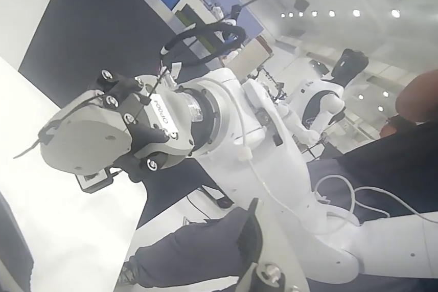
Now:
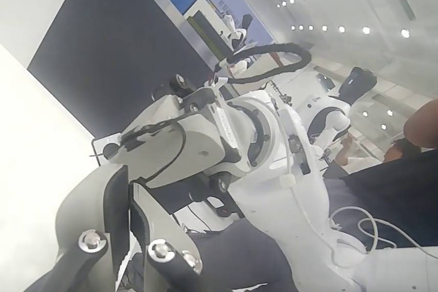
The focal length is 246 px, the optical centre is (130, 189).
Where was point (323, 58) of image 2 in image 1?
[314, 43]
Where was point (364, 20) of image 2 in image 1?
[353, 3]
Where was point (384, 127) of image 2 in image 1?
[380, 109]
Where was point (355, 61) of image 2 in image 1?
[347, 44]
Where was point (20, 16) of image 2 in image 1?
[9, 22]
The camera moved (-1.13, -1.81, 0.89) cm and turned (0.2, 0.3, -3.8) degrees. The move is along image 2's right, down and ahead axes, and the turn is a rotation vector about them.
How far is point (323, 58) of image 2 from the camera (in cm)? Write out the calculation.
Match in image 1: (314, 43)
Lens distortion: too large to triangulate
Depth by eye ≈ 539.2 cm
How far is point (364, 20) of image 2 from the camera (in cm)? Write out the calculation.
Match in image 1: (353, 3)
Lens distortion: too large to triangulate
Depth by eye ≈ 432.1 cm
